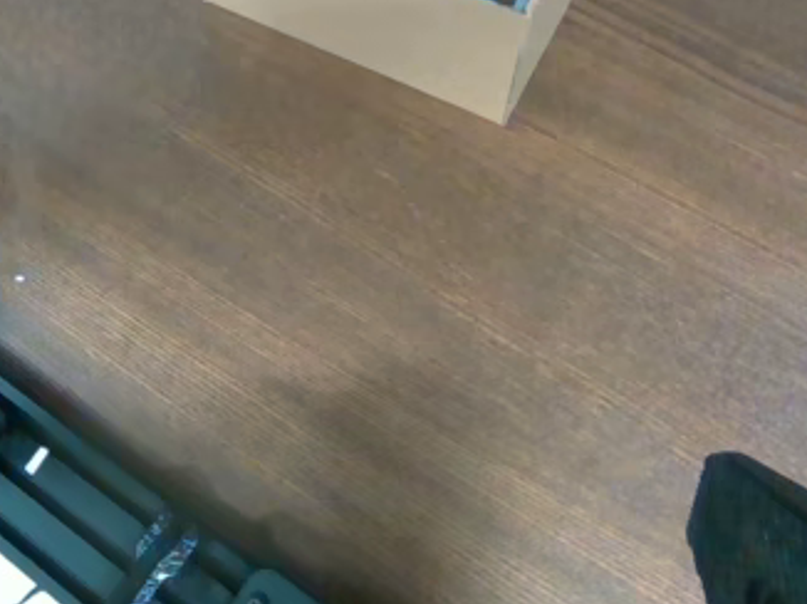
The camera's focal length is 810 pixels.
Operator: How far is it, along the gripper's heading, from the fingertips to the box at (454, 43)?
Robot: 305 millimeters
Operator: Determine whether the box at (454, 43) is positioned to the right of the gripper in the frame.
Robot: yep
